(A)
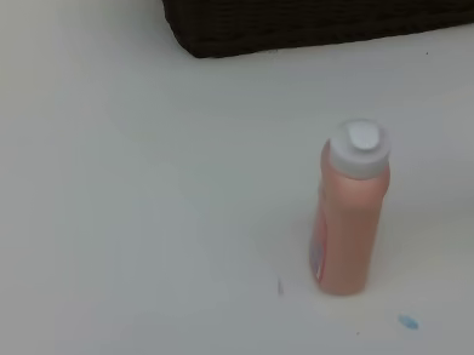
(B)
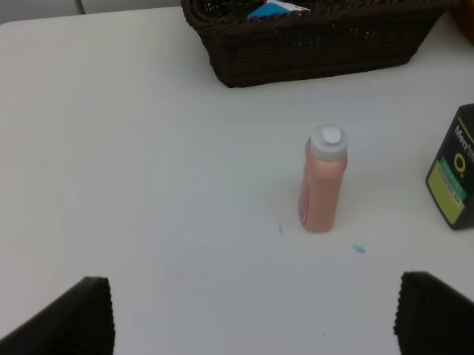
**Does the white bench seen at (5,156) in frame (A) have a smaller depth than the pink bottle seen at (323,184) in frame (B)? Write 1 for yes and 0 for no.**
0

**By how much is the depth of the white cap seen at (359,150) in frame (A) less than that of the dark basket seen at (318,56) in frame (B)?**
17.4 centimeters

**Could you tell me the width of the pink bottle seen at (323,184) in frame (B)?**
About 3.3 centimeters

